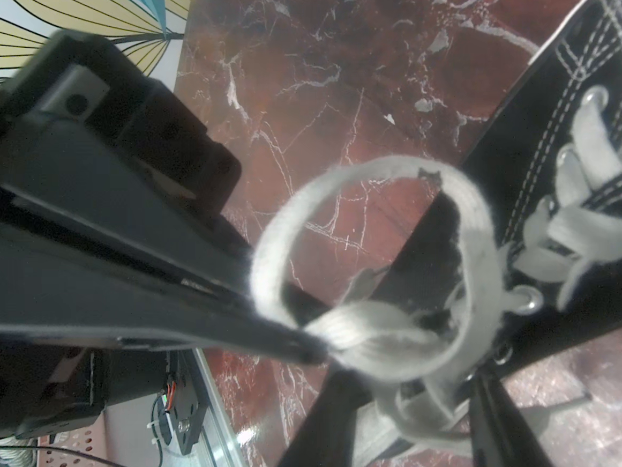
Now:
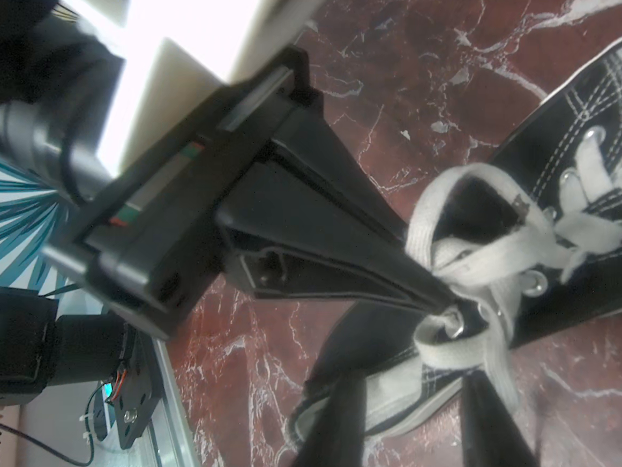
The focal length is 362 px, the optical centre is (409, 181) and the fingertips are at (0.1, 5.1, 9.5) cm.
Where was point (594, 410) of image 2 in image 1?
out of view
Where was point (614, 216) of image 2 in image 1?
out of view
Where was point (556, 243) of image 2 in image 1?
[551, 250]
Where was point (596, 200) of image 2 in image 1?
[600, 187]
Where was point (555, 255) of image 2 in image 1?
[550, 265]
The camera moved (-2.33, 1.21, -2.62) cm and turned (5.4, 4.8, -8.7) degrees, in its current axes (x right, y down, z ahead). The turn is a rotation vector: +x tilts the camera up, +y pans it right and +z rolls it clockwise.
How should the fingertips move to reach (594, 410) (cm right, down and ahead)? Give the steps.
In image 1: out of view, so can't triangulate
Estimated depth ≈ 14.6 cm
Right of the camera ≈ 7.5 cm
Down from the camera ≈ 8.6 cm
From the fingertips = (right, down, depth) − fingertips = (7.5, 8.6, 14.6) − (0.1, 5.1, 9.5) = (7.4, 3.5, 5.1) cm
Between the fingers? no
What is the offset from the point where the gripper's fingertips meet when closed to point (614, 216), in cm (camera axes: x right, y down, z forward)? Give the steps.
In image 1: out of view, so can't triangulate
Estimated depth ≈ 11.7 cm
Right of the camera = (x − centre x) × depth ÷ focal length = (614 − 409) × 11.7 ÷ 362 = 6.6 cm
Down from the camera = (y − centre y) × depth ÷ focal length = (216 − 181) × 11.7 ÷ 362 = 1.1 cm
From the fingertips = (right, down, depth) − fingertips = (6.6, 1.1, 11.7) − (0.1, 5.1, 9.5) = (6.5, -4.0, 2.2) cm
Between the fingers? no
